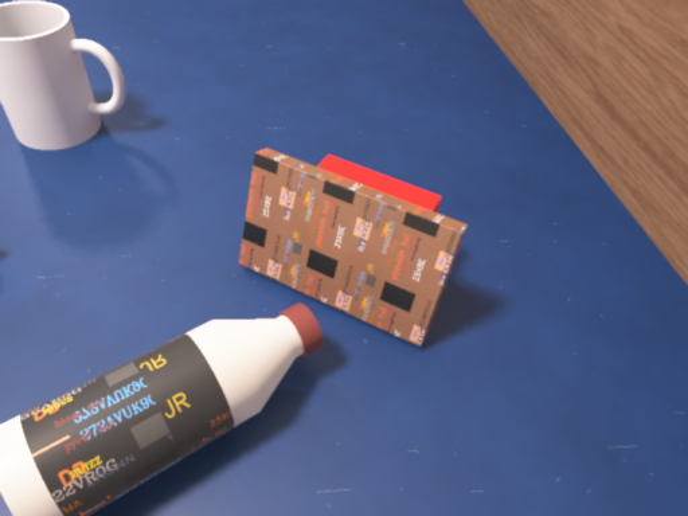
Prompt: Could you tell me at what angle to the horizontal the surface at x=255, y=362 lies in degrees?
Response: 45

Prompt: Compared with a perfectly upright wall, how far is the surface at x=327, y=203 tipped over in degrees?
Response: 19

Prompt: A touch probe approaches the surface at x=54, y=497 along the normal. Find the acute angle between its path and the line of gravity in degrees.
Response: 56

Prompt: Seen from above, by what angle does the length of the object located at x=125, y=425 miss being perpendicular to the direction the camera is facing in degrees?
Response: 37

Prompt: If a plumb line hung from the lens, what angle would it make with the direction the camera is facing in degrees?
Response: 43

